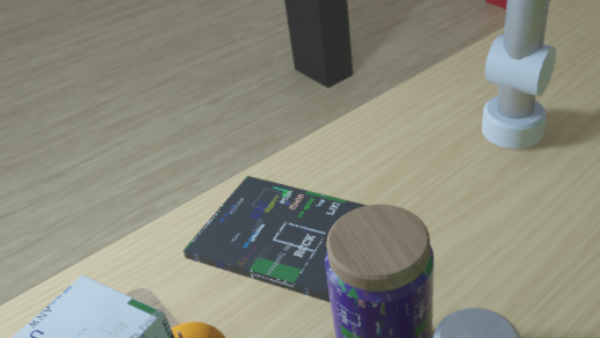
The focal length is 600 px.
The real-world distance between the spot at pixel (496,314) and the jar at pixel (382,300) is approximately 0.072 metres.
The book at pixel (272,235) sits 0.605 metres from the camera.
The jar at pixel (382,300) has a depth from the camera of 0.380 metres.
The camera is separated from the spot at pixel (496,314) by 0.352 metres.
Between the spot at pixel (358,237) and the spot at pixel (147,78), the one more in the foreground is the spot at pixel (358,237).
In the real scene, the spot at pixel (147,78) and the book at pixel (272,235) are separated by 2.073 metres, point to point.
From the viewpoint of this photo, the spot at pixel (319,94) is 2.309 metres away.
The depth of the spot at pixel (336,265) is 0.385 metres.
